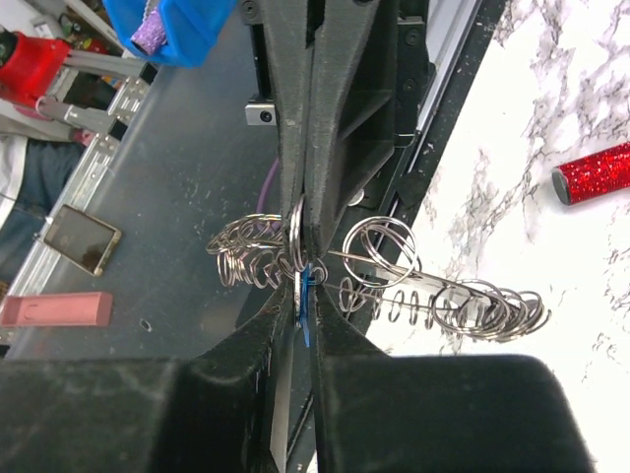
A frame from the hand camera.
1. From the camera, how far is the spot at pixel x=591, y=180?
Around 34.0 centimeters.
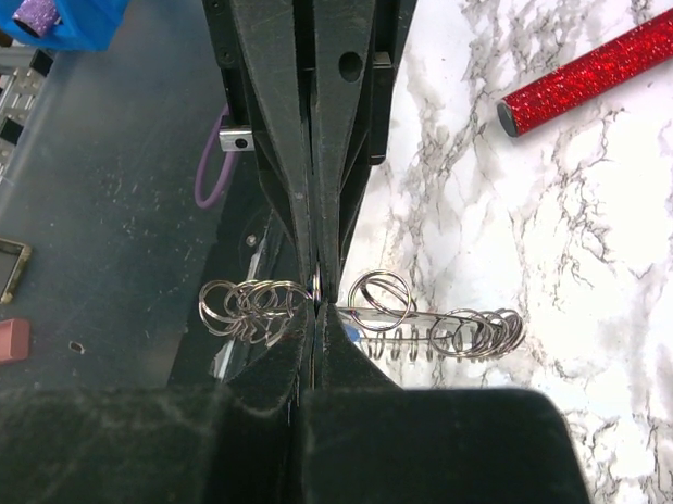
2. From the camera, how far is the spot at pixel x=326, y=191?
Around 14.6 centimeters.
